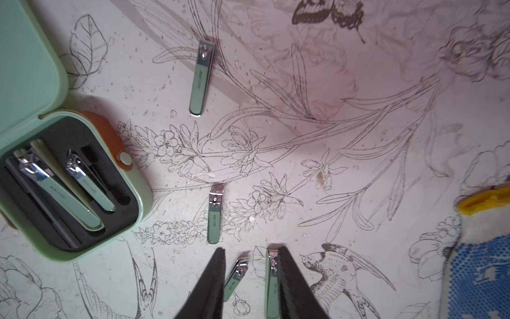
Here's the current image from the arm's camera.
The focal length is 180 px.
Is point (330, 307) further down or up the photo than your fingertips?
down
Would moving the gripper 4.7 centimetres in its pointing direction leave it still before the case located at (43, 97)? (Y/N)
Y
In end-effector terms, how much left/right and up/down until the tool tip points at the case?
17.2 centimetres left / 6.2 centimetres up
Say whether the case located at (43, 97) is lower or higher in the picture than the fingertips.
higher
